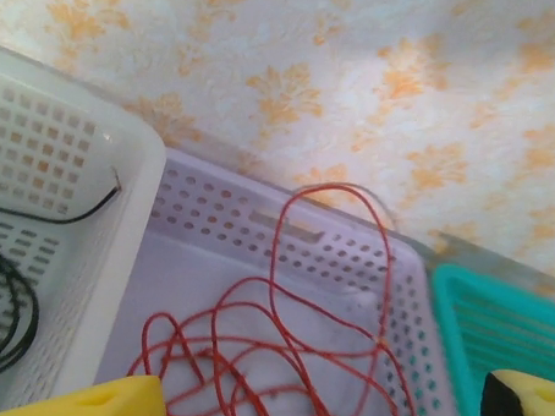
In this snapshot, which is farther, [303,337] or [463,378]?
[303,337]

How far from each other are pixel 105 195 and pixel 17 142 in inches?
2.65

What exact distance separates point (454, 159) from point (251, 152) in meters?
0.167

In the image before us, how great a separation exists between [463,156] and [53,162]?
0.315 m

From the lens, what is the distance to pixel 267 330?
39.2 cm

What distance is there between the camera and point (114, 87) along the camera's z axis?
35.1cm

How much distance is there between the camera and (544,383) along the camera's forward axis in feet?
0.257

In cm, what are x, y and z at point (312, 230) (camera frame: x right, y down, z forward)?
(3.1, 2.0, 41.8)

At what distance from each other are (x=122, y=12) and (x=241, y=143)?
4.79 inches

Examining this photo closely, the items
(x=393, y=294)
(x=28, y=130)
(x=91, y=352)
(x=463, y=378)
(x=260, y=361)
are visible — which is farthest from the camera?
(x=393, y=294)

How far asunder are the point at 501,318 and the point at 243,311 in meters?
0.240

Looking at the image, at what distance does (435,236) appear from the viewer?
45.1 cm

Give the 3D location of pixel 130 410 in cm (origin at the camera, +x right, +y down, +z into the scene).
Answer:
(-2.5, 3.5, 8.3)

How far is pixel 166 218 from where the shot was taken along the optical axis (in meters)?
0.406

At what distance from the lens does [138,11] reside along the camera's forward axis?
12.44 inches

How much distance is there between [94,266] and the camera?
275 mm

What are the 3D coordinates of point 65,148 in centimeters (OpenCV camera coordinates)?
(-14.8, -4.1, 34.9)

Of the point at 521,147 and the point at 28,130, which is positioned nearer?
the point at 28,130

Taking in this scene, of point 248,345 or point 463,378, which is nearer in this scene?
point 463,378

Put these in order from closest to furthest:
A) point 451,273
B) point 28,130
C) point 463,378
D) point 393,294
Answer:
point 463,378, point 28,130, point 451,273, point 393,294

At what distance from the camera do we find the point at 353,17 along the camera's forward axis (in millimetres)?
315

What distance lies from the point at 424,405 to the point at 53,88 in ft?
1.119

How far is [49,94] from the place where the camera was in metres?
0.330
